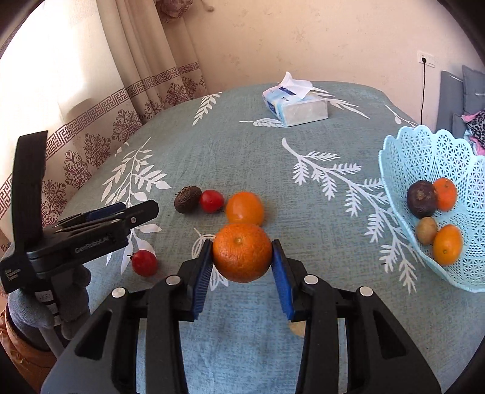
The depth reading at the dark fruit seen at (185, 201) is 210 mm.
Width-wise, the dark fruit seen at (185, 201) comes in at 27 mm.
